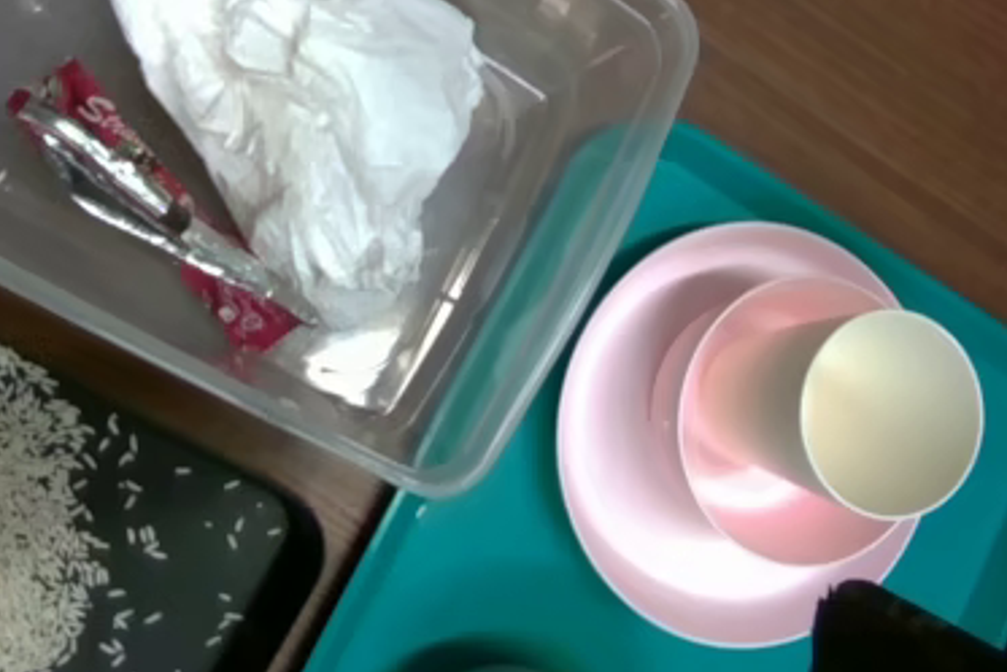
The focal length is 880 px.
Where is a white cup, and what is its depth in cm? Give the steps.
Location: (843, 406)
Edge pixels: (828, 322), (862, 513)
Size in the image = √((862 − 828)² + (513 − 322)²) = 194 px
Physical size ≈ 7.0 cm
Distance = focal length × physical size / size in the image = 880 × 7.0 / 194 = 31.8 cm
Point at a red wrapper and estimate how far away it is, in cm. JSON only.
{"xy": [255, 319], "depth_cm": 34.3}
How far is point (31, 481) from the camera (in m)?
0.341
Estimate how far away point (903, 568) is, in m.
0.422
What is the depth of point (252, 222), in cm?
32.5
